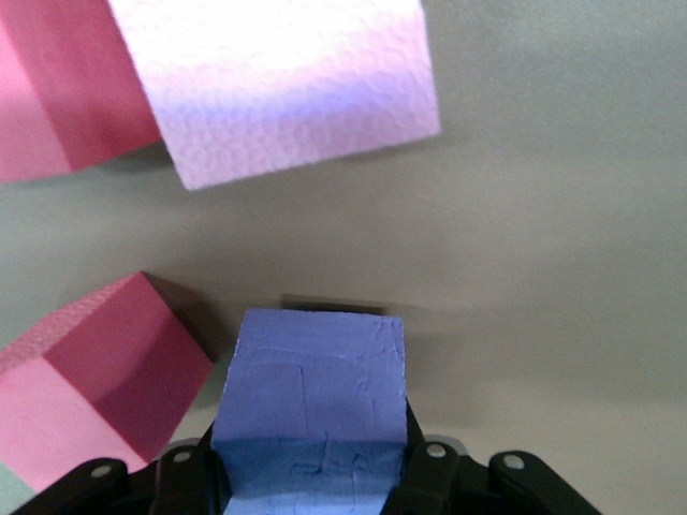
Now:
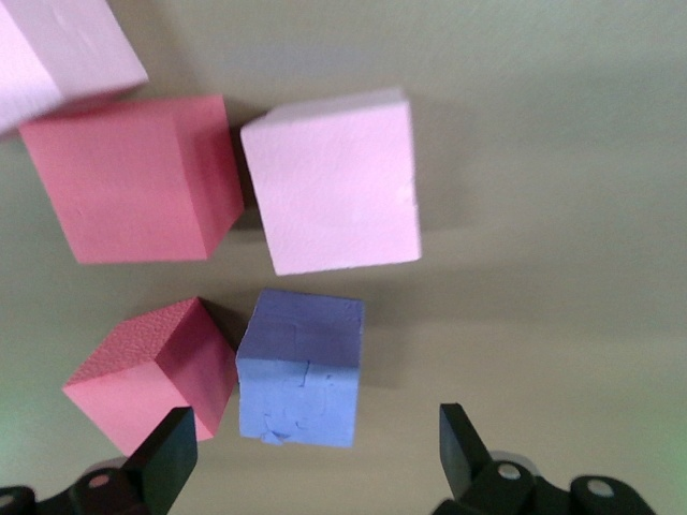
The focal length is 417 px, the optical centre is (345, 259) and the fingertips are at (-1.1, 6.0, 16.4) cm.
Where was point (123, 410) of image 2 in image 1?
[21, 430]
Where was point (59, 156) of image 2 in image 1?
out of view
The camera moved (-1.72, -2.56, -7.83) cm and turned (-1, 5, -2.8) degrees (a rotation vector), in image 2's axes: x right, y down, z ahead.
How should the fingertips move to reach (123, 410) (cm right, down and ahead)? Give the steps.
Same point in image 1: (21, 430)
Lens distortion: small
Corrected for the turn = (21, 430) rotated by (1, -5, 2.8) degrees = (-48, 416)
Disparity in x = -48 - 123 = -171 px
Pixels from centre = -48 - 345 = -393 px
Depth = (focal length · move right - pixels from centre · move ahead) / disparity = (417 · (-1.72) - (-393) · (-7.83)) / (-171) = (-717.24 - 3077.19) / (-171) = -3794.43 / (-171) = 22.2 cm
Right of the camera ≈ -12.0 cm
Down from the camera ≈ 8.2 cm
From the fingertips = (right, down, depth) - fingertips = (-12.0, 8.2, 22.2) - (-1.1, 6.0, 16.4) = (-10.9, 2.2, 5.8) cm
Would the fingertips close on that exact spot? no
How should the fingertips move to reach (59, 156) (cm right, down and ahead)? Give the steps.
Same point in image 1: out of view, so can't triangulate
Estimated depth ≈ 15.3 cm
Right of the camera ≈ -10.7 cm
Down from the camera ≈ -3.8 cm
From the fingertips = (right, down, depth) - fingertips = (-10.7, -3.8, 15.3) - (-1.1, 6.0, 16.4) = (-9.6, -9.8, -1.1) cm
Would the fingertips close on that exact spot? no
